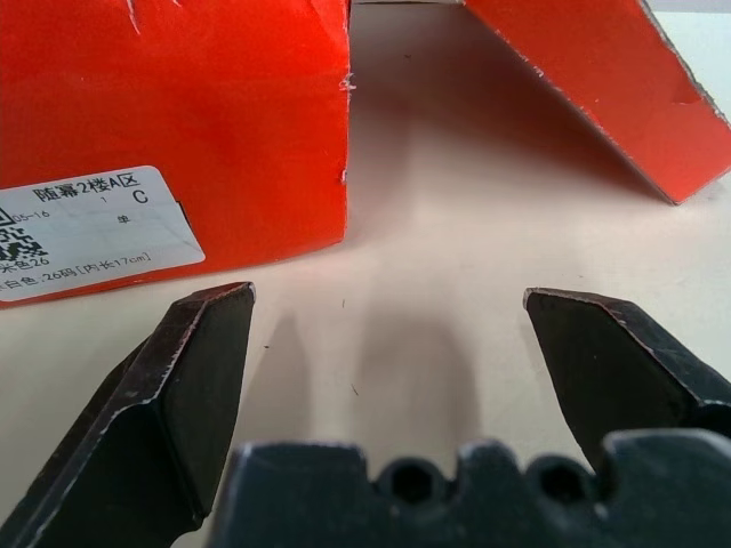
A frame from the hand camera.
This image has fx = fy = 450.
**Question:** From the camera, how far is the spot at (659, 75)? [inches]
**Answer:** 4.7

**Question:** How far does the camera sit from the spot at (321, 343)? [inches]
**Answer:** 4.7

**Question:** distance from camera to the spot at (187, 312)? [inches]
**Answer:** 2.9

